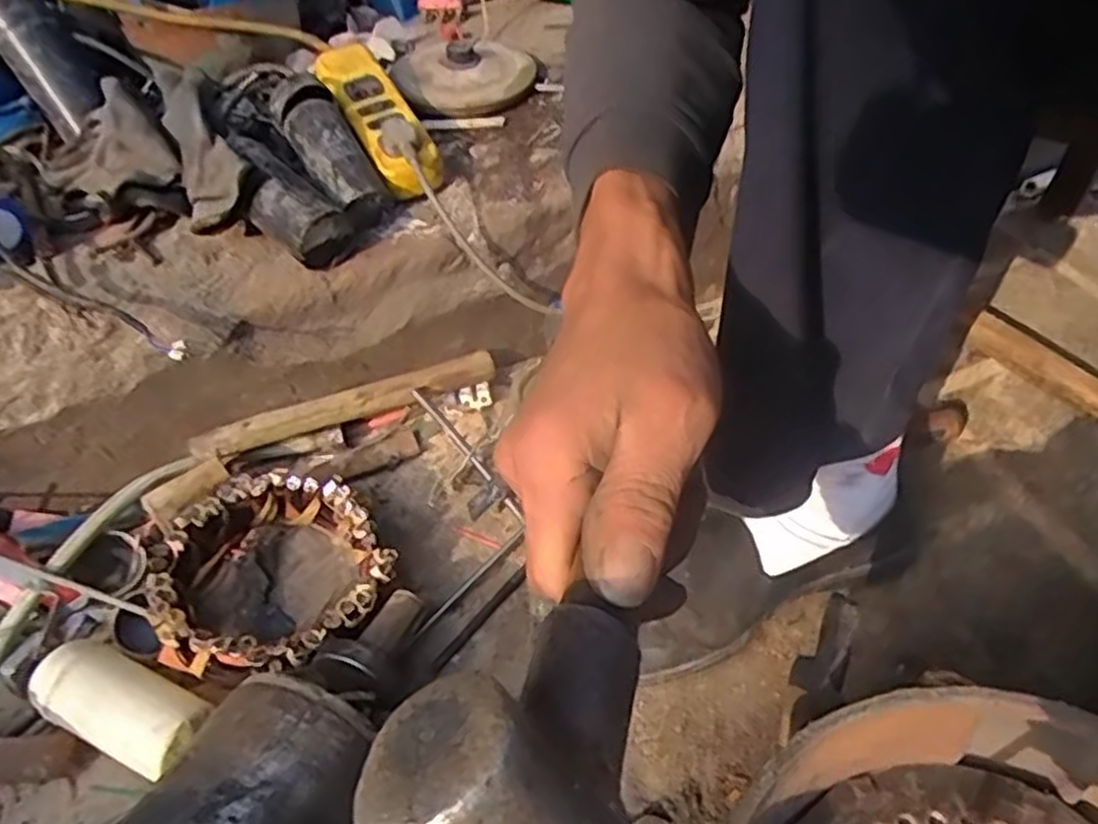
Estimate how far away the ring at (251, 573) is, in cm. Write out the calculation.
Edge pixels: (143, 573), (396, 573)
Real span ≈ 18.9 cm
Span in the image = 396 − 143 = 253 px
Focal length ≈ 760 px
Distance = focal length × real span / span in the image = 760 × 18.9 / 253 = 56.8 cm
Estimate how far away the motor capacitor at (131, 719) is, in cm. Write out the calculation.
Edge pixels: (41, 660), (188, 747)
Real span ≈ 11.5 cm
Span in the image = √((188 − 41)² + (747 − 660)²) = 171 px
Distance = focal length × real span / span in the image = 760 × 11.5 / 171 = 51.1 cm
